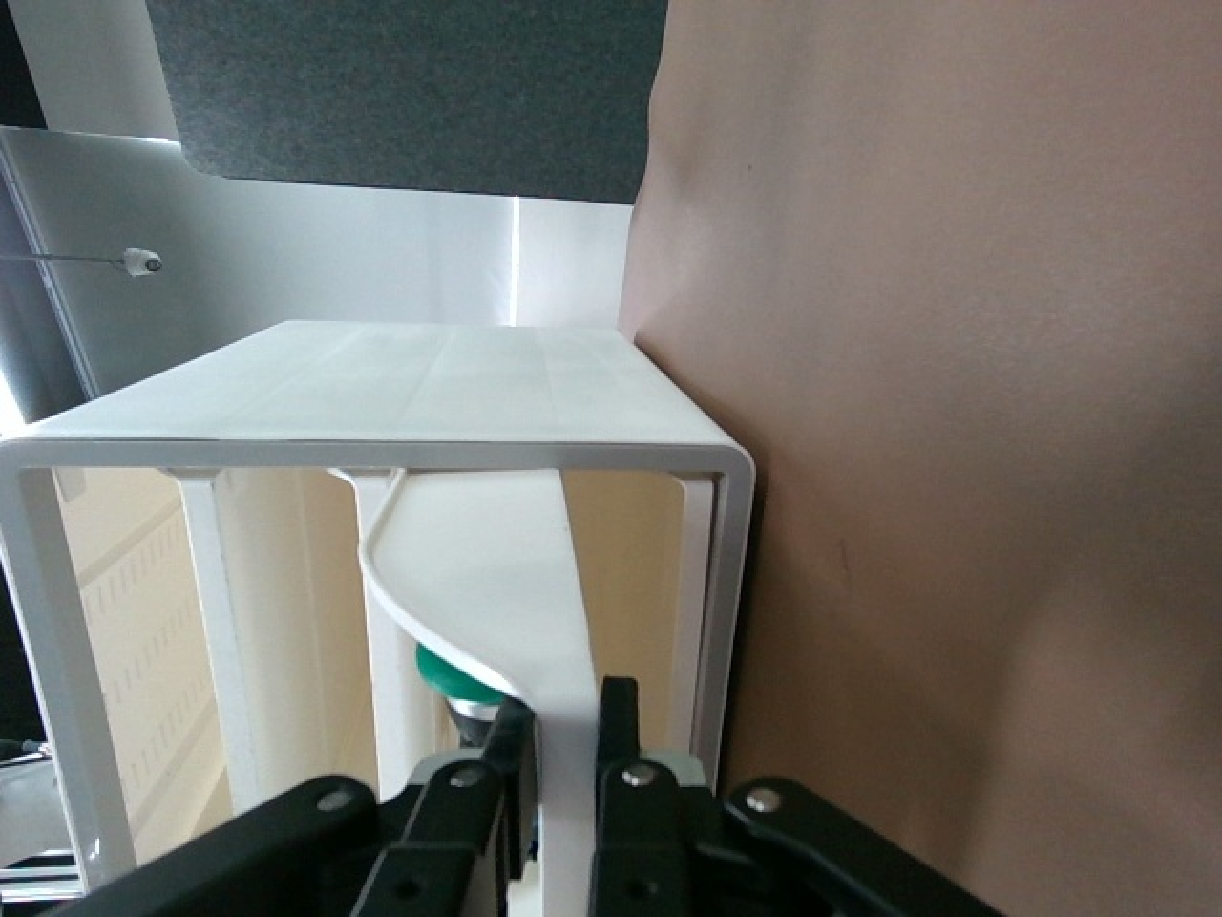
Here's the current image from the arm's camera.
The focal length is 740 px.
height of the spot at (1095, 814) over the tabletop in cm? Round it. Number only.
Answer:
0
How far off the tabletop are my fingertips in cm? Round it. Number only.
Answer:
9
